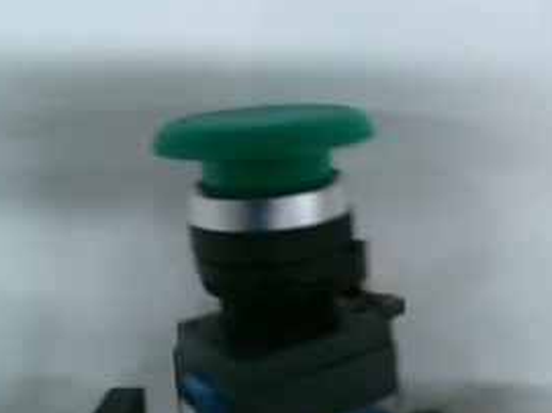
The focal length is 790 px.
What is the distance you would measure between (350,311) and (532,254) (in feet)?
0.17

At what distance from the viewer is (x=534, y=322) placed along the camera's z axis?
0.585 feet

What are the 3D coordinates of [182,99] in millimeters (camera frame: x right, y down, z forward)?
(-21, -24, 179)

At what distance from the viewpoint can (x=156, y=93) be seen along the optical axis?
0.590 feet

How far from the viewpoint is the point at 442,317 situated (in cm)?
18.1

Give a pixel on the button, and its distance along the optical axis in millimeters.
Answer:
(274,328), 147 millimeters

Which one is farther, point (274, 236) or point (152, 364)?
point (152, 364)

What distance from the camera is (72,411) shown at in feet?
0.66

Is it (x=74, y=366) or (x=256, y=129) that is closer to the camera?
(x=256, y=129)

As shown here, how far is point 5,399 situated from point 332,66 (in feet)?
0.38

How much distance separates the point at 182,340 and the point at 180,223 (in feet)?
0.13

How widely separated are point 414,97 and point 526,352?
6.4 cm

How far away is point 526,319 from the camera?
0.586 feet

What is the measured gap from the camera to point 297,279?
0.14 m

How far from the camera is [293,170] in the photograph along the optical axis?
0.14 metres

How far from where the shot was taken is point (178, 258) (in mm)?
188

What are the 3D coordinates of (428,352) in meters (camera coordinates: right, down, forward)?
(0.035, 0.034, 0.184)

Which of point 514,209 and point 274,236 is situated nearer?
point 274,236
